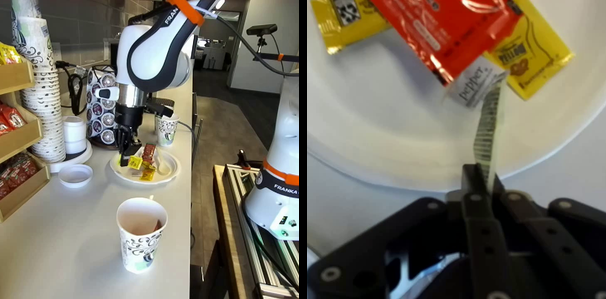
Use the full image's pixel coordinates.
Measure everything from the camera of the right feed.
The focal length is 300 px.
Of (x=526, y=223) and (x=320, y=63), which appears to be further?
(x=320, y=63)

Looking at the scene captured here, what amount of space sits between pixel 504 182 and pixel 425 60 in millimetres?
118

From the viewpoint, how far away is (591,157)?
231 mm

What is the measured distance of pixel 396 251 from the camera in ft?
0.322

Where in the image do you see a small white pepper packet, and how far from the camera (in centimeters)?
(474,85), 18.6 centimeters

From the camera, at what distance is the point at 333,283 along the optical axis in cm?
7.8

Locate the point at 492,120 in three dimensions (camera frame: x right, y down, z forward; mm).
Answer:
(17, -14, 149)

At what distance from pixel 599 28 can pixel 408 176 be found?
0.456 ft

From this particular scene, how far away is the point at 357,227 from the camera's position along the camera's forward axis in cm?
22.4

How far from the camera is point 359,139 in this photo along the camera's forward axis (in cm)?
18.5

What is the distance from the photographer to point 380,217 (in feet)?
0.730

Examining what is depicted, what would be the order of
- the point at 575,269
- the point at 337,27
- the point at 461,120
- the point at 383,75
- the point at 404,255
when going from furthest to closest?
1. the point at 461,120
2. the point at 383,75
3. the point at 337,27
4. the point at 404,255
5. the point at 575,269

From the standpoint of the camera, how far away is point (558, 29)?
0.596 ft

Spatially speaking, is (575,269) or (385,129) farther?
(385,129)

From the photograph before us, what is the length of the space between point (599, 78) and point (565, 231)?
11.7cm

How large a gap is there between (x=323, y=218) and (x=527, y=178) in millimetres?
153

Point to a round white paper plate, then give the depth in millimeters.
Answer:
(369, 153), 187 millimeters

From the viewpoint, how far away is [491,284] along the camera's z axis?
0.074 m

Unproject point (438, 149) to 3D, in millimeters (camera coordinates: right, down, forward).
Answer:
(-12, 0, 199)
